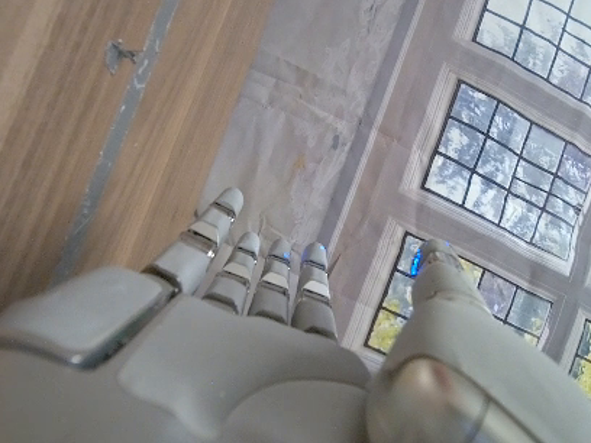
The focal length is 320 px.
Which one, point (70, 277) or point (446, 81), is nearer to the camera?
point (70, 277)

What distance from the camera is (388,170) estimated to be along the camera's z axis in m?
0.480

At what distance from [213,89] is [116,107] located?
0.180 m

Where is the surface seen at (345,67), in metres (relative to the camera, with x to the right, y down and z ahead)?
(0.074, -0.210, 0.494)

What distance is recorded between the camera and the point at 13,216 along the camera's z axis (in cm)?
13.7

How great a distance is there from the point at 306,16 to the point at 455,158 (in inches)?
11.72

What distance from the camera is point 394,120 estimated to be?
0.489 metres

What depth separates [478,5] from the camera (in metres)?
0.525

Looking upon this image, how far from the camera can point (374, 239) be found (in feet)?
1.532

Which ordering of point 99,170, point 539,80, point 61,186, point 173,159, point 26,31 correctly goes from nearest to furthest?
point 26,31 < point 61,186 < point 99,170 < point 173,159 < point 539,80

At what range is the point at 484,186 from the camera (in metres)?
0.497

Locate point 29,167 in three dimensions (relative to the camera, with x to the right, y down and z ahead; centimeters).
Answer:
(-11.4, -2.1, 13.8)

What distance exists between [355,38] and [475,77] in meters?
0.192

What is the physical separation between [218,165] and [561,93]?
0.548 metres

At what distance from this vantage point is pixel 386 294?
46.1cm

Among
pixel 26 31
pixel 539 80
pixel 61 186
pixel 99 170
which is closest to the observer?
pixel 26 31

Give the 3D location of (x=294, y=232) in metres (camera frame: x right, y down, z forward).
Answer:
(-0.001, 0.016, 0.460)

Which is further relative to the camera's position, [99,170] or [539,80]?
[539,80]

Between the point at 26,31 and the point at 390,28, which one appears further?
the point at 390,28

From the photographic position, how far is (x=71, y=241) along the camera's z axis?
18.4 cm

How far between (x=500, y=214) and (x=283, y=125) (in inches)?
13.85

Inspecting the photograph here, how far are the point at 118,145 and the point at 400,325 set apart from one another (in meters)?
0.411

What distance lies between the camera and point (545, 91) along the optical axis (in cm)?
52.6
